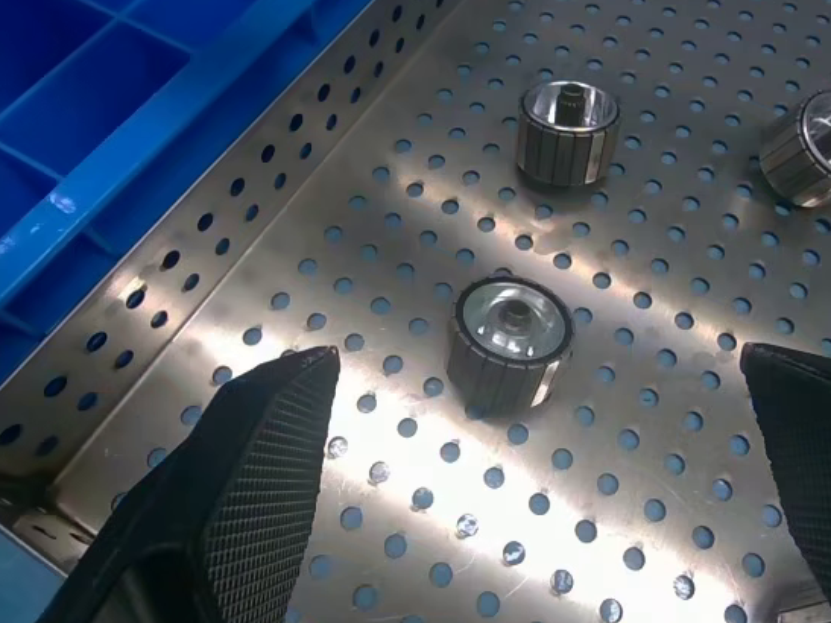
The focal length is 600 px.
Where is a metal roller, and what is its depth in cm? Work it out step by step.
Pixel: (567, 117)
Opposite edges: (564, 186), (571, 81)
Span in pixels = √((571 − 564)² + (186 − 81)²) = 105 px
True span ≈ 4.0 cm
Distance = focal length × true span ÷ span in pixels = 600 × 4.0 ÷ 105 = 22.9 cm
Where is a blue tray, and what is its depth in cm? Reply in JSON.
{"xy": [145, 46], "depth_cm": 21.7}
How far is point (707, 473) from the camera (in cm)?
19.7
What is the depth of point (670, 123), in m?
0.266
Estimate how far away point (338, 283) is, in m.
0.223
